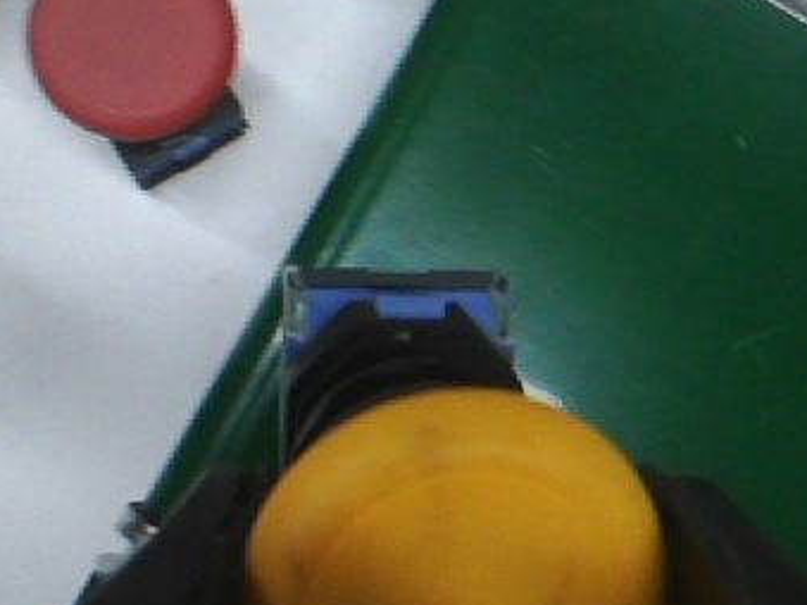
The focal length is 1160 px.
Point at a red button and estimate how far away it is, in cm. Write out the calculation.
Location: (136, 36)
Edge pixels: (27, 39), (236, 39)
Apparent size = 236 − 27 = 209 px
Physical size ≈ 3.8 cm
Distance = focal length × physical size / apparent size = 1160 × 3.8 / 209 = 21.1 cm
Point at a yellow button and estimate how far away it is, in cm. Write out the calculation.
Location: (453, 599)
Edge pixels: (251, 599), (662, 599)
Apparent size = 662 − 251 = 411 px
Physical size ≈ 3.7 cm
Distance = focal length × physical size / apparent size = 1160 × 3.7 / 411 = 10.4 cm
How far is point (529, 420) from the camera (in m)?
0.105
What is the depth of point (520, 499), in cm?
10.1
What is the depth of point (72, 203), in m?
0.287
